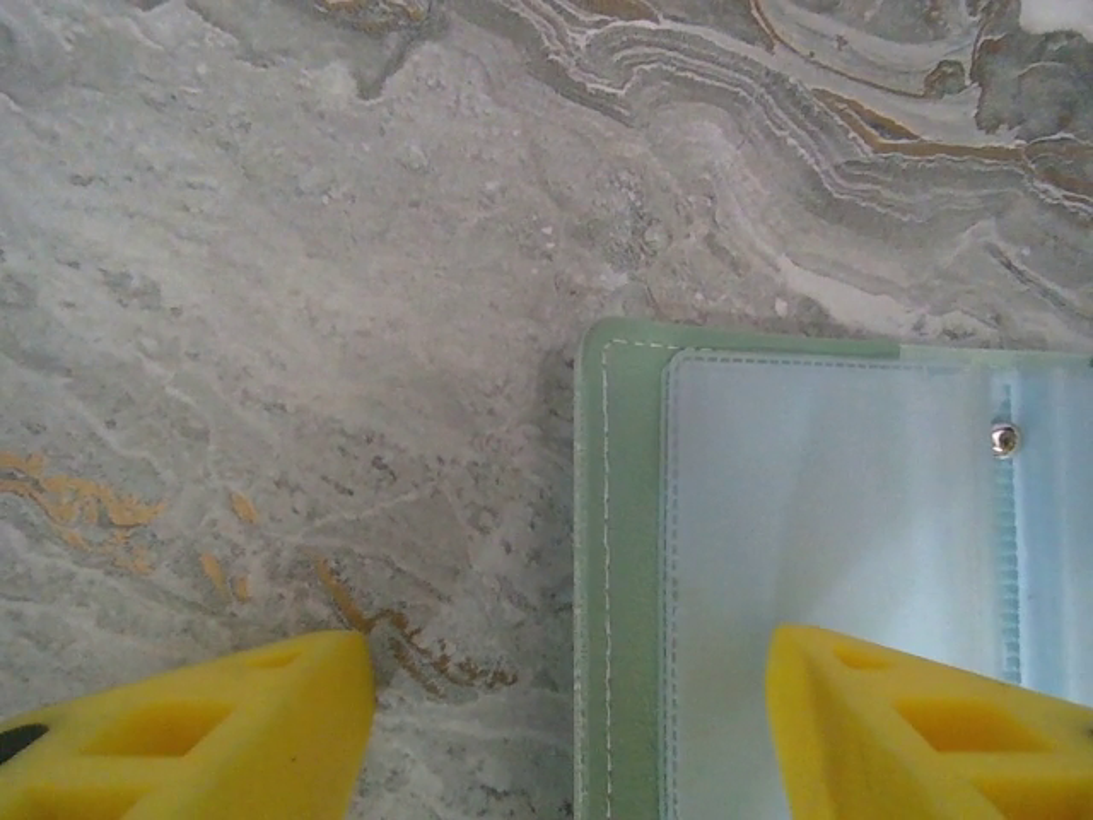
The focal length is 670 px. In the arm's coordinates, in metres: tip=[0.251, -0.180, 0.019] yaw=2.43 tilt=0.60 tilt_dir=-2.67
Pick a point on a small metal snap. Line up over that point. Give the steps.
Small metal snap: pixel (1003, 434)
Spot straight below the gripper: (552, 650)
Error right in the picture ≈ 0.083 m
Error up in the picture ≈ 0.033 m
Picture right, in the arm's axes = (cos(yaw), sin(yaw)) = (cos(2.43), sin(2.43)) = (-0.757, 0.653)
Picture up, in the arm's axes = (-sin(yaw), cos(yaw)) = (-0.653, -0.757)
Move = error right * picture right + error up * picture up = 0.083 * (-0.757, 0.653) + 0.033 * (-0.653, -0.757) = (-0.084, 0.029) m
New position = tip + move = (0.251, -0.180) + (-0.084, 0.029) = (0.167, -0.151) m
Length of the move = sqrt((-0.084)^2 + 0.029^2) = 0.089 m
Lined up already (within 0.02 m)? 0.089 >= 0.02, so no
